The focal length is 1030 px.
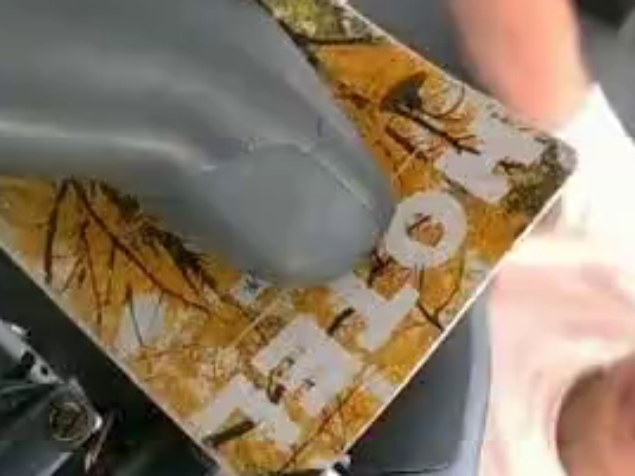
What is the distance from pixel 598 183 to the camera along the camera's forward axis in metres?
0.786

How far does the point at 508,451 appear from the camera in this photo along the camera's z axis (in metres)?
0.787

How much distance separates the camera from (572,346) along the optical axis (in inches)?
31.34

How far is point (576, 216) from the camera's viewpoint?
78.8 cm

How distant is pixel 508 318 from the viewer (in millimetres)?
817

